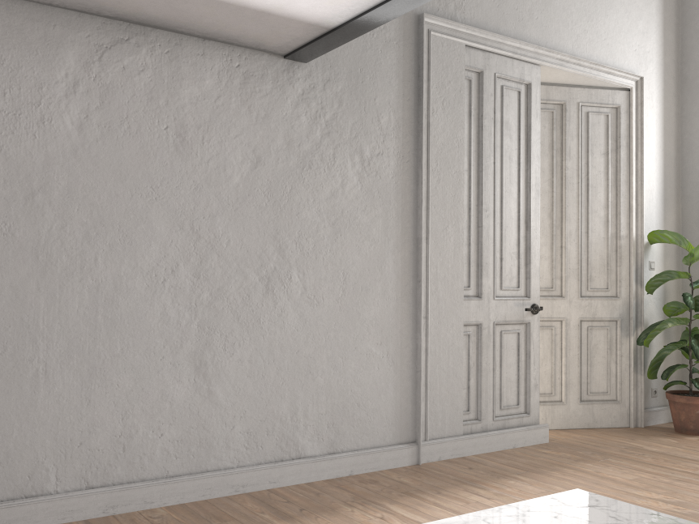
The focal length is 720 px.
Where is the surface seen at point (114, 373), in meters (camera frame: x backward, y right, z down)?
(-3.59, -1.17, 0.56)

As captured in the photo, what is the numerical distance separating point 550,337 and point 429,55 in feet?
8.18

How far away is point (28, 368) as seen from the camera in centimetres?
337

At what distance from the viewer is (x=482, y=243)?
5.02 m

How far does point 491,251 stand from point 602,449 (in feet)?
5.30

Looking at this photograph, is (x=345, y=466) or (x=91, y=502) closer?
(x=91, y=502)

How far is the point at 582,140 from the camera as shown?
233 inches

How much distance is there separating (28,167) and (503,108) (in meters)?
3.25

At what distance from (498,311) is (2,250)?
3.21 metres

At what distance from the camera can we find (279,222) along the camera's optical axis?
412 cm

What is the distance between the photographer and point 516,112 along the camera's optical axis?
5.28 m

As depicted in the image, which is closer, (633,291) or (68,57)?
(68,57)

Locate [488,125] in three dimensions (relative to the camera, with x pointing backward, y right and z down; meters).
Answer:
(-5.09, 0.98, -0.97)

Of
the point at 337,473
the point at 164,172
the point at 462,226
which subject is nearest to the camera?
the point at 164,172

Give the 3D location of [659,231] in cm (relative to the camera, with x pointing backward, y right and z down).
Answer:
(-588, 255, -25)

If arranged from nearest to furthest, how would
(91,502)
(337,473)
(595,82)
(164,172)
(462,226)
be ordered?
(91,502)
(164,172)
(337,473)
(462,226)
(595,82)

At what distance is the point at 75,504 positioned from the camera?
3.44 metres

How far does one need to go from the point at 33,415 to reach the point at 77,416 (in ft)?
0.65

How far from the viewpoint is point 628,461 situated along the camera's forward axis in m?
4.72

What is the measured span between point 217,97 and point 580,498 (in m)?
2.71

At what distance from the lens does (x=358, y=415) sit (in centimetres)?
438

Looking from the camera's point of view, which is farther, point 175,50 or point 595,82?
point 595,82

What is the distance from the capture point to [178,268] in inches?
149
